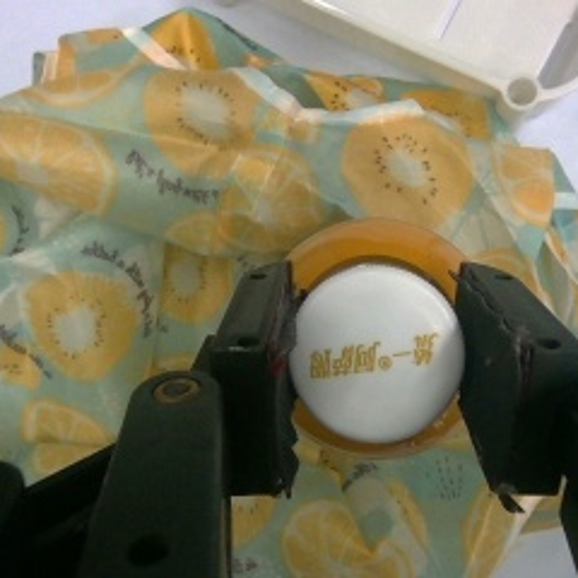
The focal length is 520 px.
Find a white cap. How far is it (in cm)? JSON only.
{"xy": [374, 357], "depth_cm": 9.6}
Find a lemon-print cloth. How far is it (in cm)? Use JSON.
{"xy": [145, 174], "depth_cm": 19.5}
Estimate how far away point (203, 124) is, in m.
0.197
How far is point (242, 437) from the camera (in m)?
0.080
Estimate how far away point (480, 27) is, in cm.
26.1
